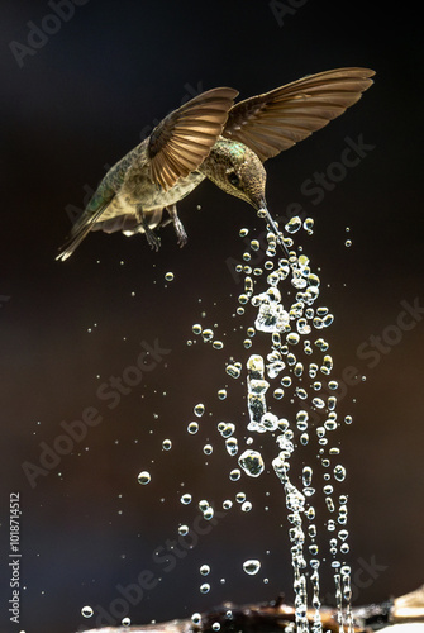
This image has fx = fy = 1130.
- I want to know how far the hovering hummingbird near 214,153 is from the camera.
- 340mm
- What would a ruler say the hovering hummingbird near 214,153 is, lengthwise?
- 114mm
